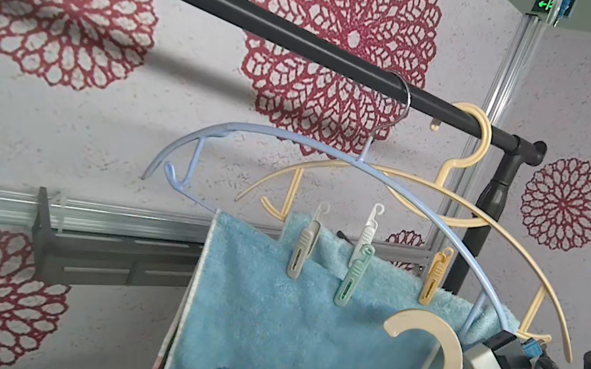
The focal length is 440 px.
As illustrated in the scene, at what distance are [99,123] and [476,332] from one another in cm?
49.8

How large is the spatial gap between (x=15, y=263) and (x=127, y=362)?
22.1 centimetres

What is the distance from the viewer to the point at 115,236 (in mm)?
620

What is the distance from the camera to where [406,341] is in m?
0.422

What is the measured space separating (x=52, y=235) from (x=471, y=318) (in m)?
0.461

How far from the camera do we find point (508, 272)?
863 millimetres

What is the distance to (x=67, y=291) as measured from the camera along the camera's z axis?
2.135 feet

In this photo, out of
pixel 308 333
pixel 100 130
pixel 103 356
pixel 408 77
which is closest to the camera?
pixel 308 333

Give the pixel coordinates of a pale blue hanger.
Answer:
(237,126)

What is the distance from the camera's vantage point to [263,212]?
28.30 inches

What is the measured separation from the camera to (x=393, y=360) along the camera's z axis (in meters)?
0.427

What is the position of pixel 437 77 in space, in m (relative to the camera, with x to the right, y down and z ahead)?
(0.262, -0.183, 0.793)

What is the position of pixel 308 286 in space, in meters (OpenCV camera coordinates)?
(0.015, 0.100, 0.455)

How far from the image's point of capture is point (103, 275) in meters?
0.552

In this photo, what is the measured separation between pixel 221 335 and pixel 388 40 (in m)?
0.500

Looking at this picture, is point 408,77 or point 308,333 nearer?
point 308,333

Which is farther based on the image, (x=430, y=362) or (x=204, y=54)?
(x=204, y=54)

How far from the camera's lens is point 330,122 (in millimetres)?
720
